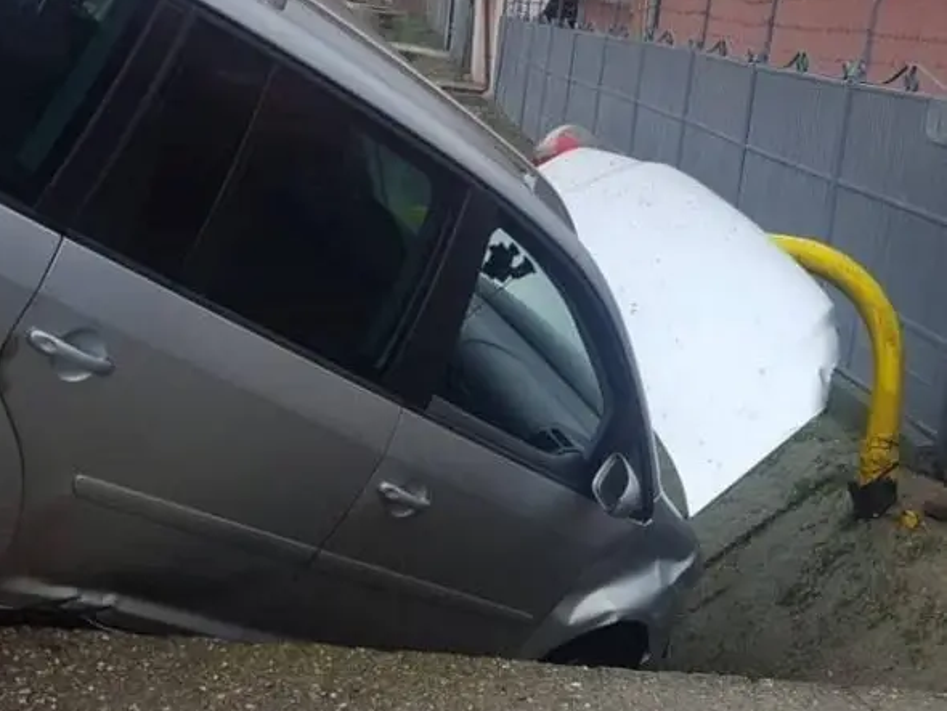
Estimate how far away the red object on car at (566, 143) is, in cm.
759.4
